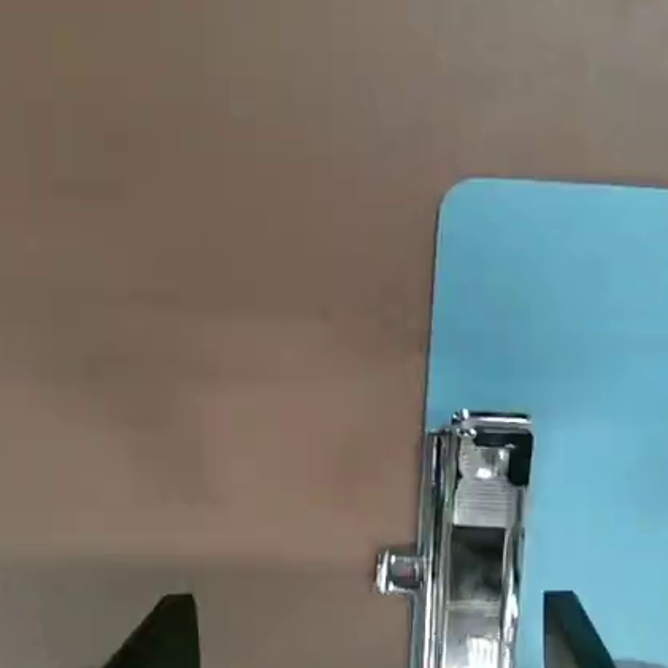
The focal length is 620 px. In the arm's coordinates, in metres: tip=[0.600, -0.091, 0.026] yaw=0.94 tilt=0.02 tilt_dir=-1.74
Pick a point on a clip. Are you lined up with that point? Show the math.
Clip: pixel (475, 572)
Where the gripper would land: (381, 568)
Offset right in the picture ≈ 0.027 m
Offset up in the picture ≈ 0.001 m
Picture right, in the arm's axes = (cos(yaw), sin(yaw)) = (cos(0.94), sin(0.94)) = (0.590, 0.808)
Picture up, in the arm's axes = (-sin(yaw), cos(yaw)) = (-0.808, 0.590)
Move = offset right × picture right + offset up × picture up = 0.027 × (0.590, 0.808) + 0.001 × (-0.808, 0.590) = (0.015, 0.022) m
Target = tip + move = (0.600, -0.091) + (0.015, 0.022) = (0.615, -0.069) m
Length of the move = √(0.015² + 0.022²) = 0.027 m
Lined up (within 0.02 m)? 0.027 ≥ 0.02, so no
